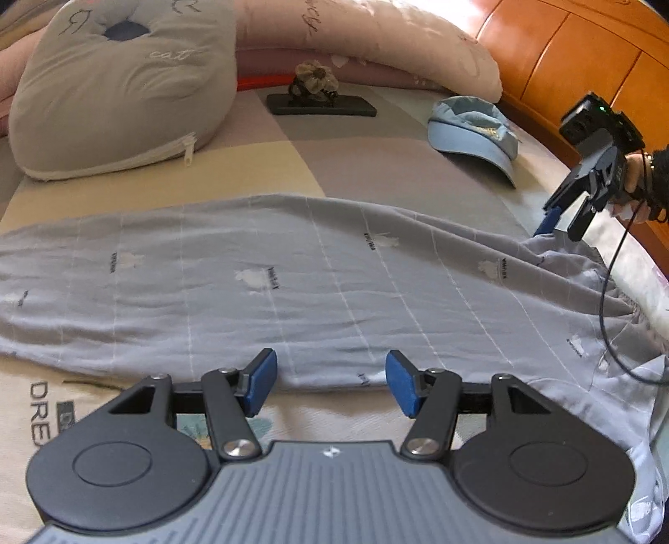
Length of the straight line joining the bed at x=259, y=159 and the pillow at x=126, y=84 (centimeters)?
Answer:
about 17.7 cm
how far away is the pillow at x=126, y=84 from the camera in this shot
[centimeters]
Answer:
about 22.0 cm
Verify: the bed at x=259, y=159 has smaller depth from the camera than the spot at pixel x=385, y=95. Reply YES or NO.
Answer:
YES
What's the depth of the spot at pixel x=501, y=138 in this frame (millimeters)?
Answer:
about 404 mm
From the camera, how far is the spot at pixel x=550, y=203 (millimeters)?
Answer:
about 319 mm
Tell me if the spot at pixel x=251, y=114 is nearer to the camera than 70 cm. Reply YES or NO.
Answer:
YES
